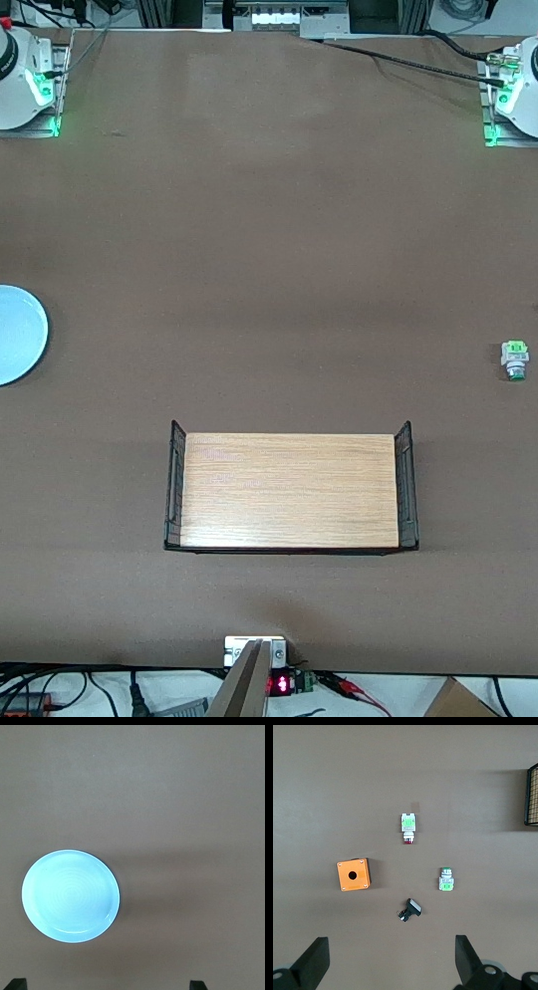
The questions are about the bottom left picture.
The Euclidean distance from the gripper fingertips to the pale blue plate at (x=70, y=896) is 0.39 meters.
